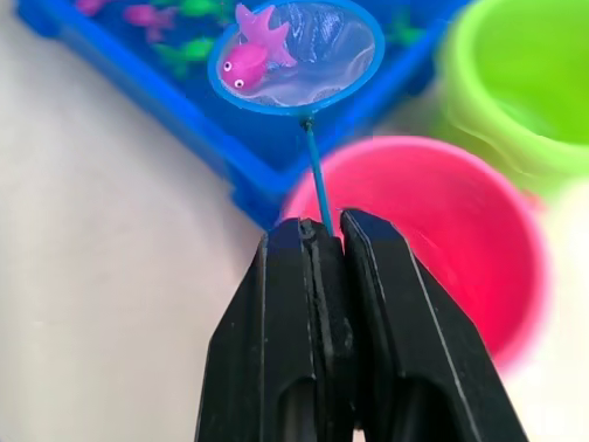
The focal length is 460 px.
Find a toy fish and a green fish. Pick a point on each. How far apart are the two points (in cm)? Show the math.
Toy fish: at (91, 1), depth ≈ 32.3 cm
Green fish: at (198, 5), depth ≈ 32.4 cm
Difference across the image ≈ 7.6 cm
Depth difference = 32.4 − 32.3 = 0.1 cm
Straight-line distance = √(difference across the image² + depth difference²) = √(7.6² + 0.1²) = 7.6 cm
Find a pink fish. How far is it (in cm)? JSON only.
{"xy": [244, 66], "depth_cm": 20.1}
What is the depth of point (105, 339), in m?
0.267
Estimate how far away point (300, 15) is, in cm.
19.9
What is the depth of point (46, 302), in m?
0.276
